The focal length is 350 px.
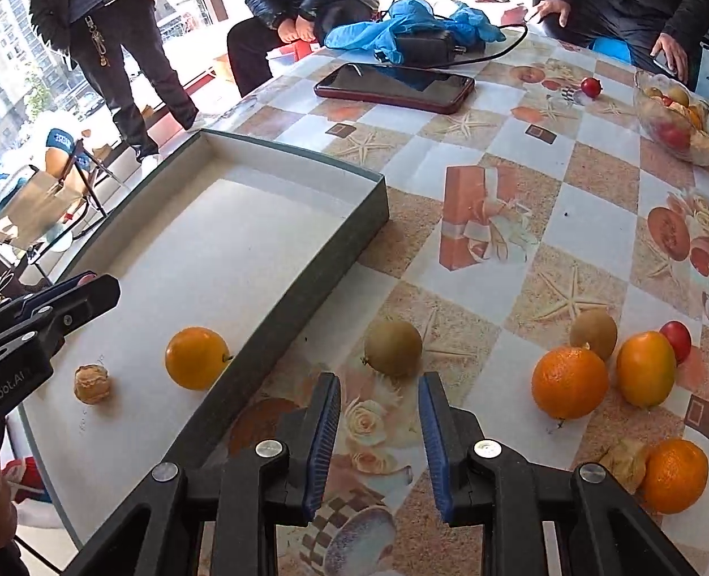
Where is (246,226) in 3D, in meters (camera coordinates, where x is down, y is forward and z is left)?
(-0.045, 0.243, 0.079)

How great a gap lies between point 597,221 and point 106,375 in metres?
0.347

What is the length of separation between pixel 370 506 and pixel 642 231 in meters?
0.240

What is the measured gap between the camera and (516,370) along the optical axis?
15.5cm

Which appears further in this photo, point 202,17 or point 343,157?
point 202,17

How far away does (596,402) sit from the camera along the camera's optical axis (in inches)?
4.58

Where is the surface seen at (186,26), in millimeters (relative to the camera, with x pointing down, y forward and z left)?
(-1590, 1509, 1065)

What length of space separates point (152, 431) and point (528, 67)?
0.498 meters

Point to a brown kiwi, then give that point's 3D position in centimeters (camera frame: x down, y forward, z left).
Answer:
(393, 349), at (2.8, 15.6, -1.8)

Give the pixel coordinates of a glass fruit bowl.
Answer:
(684, 124)

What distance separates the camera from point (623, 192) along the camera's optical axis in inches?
7.77

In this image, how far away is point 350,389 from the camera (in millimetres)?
168

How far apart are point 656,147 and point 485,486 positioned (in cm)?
34.5

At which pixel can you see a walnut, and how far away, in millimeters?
[625,464], 98 millimeters

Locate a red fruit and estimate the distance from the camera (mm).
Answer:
(677, 339), 123 mm

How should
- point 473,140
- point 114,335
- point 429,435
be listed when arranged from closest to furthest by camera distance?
point 429,435 < point 114,335 < point 473,140

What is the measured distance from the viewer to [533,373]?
0.138 meters

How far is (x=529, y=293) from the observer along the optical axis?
0.574 feet

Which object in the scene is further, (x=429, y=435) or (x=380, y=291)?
(x=380, y=291)

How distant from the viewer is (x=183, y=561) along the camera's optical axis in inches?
1.88

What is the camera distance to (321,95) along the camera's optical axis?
13.19 inches

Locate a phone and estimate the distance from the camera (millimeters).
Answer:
[394, 87], 304 millimeters
